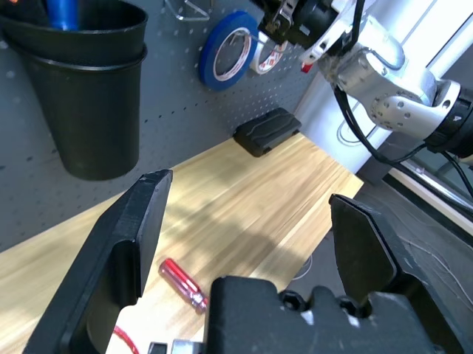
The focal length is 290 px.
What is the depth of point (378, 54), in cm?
28.9
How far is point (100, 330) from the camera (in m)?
0.071
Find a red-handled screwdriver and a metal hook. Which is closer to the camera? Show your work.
Red-handled screwdriver: pixel (170, 269), depth: about 40.9 cm
Metal hook: pixel (205, 16), depth: about 35.5 cm
Compare the depths: 35.5 < 40.9
Closer to the camera: metal hook
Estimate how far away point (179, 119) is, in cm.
45.2
